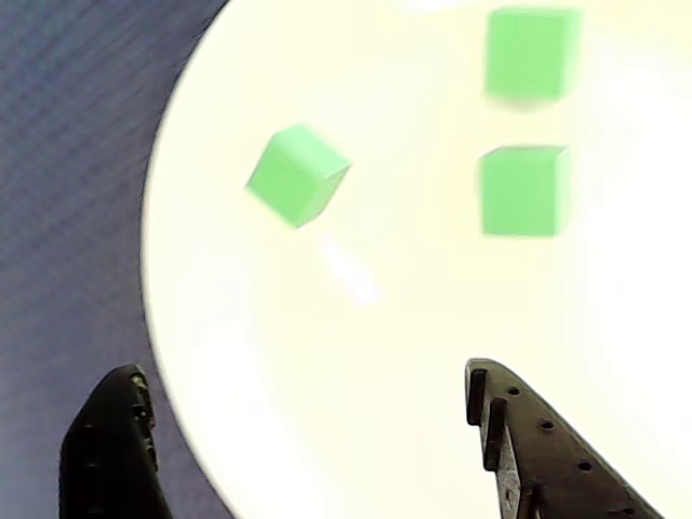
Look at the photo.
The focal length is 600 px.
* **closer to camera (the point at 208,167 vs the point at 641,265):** the point at 641,265
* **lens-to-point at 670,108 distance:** 14 cm
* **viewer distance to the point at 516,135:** 16 cm
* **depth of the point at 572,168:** 16 cm
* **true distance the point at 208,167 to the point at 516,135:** 10 cm
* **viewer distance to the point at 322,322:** 21 cm
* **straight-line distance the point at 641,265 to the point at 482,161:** 5 cm
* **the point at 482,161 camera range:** 16 cm
